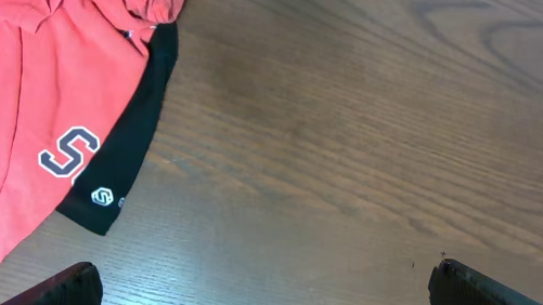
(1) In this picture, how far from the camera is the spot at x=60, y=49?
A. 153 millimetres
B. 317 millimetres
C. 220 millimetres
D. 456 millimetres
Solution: B. 317 millimetres
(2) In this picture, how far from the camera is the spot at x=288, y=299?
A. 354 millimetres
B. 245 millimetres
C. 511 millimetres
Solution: A. 354 millimetres
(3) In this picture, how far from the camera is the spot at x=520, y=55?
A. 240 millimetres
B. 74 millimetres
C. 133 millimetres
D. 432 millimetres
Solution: D. 432 millimetres
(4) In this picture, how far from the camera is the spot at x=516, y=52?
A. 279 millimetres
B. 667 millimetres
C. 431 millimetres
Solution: C. 431 millimetres
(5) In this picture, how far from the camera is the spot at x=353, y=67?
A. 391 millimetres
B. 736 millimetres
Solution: A. 391 millimetres
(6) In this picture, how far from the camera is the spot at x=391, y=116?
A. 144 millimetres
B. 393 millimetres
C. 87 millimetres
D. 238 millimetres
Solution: B. 393 millimetres
